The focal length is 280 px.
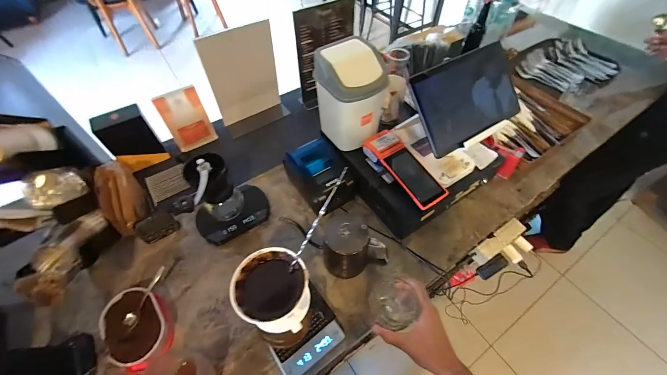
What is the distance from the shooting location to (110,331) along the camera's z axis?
538 mm

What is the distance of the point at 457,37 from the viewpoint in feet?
3.670

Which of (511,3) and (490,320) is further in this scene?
(490,320)

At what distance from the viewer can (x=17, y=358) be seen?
0.458 metres

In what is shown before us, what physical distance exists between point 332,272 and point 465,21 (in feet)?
3.683

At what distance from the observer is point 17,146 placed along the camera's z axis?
19.73 inches

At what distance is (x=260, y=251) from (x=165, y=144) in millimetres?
623

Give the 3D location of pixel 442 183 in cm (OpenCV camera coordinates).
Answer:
(24.9, -0.9, 64.4)

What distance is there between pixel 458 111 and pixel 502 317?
133.1cm

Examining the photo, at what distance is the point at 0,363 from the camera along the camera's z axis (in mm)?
423

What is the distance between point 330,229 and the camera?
22.69 inches

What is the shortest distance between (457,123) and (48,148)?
81.8 cm

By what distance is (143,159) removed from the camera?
804 millimetres

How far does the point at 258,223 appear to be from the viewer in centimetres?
72.0

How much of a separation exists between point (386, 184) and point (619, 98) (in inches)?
41.78

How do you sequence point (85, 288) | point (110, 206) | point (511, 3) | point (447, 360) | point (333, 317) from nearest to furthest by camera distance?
point (447, 360)
point (333, 317)
point (110, 206)
point (85, 288)
point (511, 3)

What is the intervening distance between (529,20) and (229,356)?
66.81 inches

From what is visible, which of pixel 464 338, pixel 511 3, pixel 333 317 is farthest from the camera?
pixel 464 338

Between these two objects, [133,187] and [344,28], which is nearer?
[133,187]

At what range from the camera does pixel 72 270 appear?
0.514 meters

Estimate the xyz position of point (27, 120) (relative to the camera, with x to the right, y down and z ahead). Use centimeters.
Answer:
(-62.0, -13.6, 57.4)

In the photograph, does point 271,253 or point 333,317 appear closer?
point 271,253

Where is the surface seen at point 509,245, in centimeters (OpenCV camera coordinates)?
(44.0, 14.4, 70.8)
